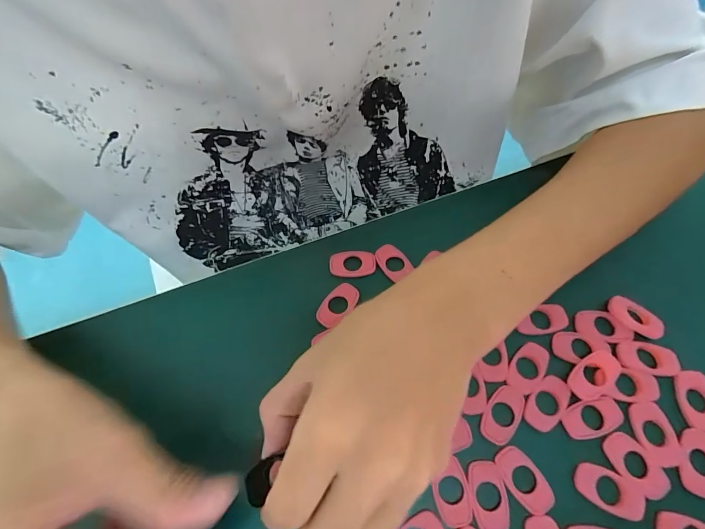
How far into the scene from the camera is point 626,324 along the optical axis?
22.6cm

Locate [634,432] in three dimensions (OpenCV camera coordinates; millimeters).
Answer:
(155, 92, 201)

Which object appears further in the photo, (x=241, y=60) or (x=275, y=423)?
(x=241, y=60)

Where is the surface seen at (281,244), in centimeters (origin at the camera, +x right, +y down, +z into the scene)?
(-6.8, -1.9, 34.9)

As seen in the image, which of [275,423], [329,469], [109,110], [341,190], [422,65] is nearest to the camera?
[329,469]

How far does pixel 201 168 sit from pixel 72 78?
90 millimetres

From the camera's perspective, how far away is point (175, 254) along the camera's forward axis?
30.9cm

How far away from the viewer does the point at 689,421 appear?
202mm

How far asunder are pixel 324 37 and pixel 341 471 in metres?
0.220

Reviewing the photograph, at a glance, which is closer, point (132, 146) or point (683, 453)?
point (683, 453)

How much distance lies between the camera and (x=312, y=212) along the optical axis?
1.125 feet

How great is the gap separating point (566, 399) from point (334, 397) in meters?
0.154

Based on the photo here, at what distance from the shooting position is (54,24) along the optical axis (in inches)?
6.84

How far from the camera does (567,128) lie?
24.7 cm

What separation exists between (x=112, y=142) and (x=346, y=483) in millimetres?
233

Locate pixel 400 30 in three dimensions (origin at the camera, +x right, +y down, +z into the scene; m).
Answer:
(0.031, -0.148, 0.233)

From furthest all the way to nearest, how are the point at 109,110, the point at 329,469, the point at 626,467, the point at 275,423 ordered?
the point at 109,110, the point at 626,467, the point at 275,423, the point at 329,469

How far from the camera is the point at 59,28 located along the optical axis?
17.5cm

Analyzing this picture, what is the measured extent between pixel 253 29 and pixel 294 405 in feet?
0.619

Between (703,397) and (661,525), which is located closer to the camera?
(661,525)

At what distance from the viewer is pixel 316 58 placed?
21.9 cm

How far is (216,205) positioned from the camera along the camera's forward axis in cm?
29.6

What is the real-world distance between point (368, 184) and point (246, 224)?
0.112m
